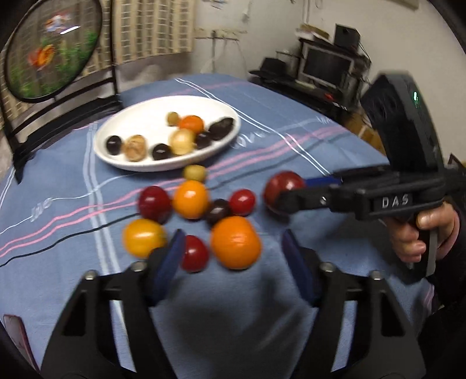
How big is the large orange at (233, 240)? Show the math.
Real span ≈ 4.5 cm
Endpoints: (219, 220), (251, 265)
Apparent span = √((251 - 219)² + (265 - 220)²) = 55 px
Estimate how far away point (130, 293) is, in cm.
5.3
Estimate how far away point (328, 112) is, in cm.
89.4
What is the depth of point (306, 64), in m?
1.183
